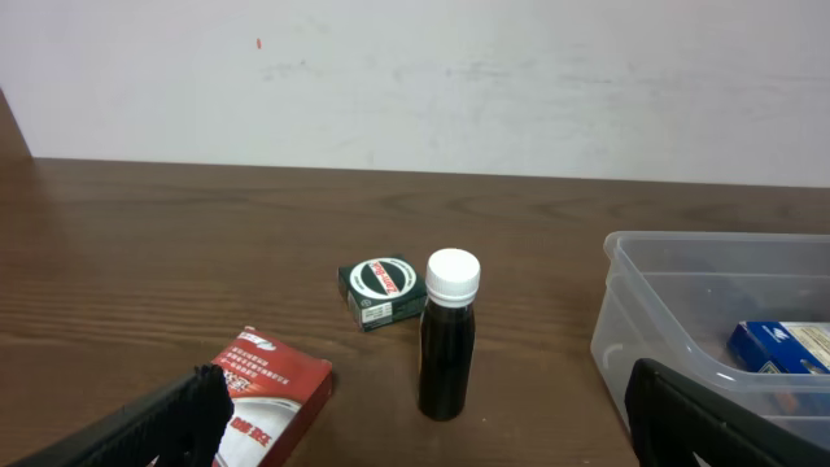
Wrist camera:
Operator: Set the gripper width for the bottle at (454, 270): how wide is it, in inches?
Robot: 1.2
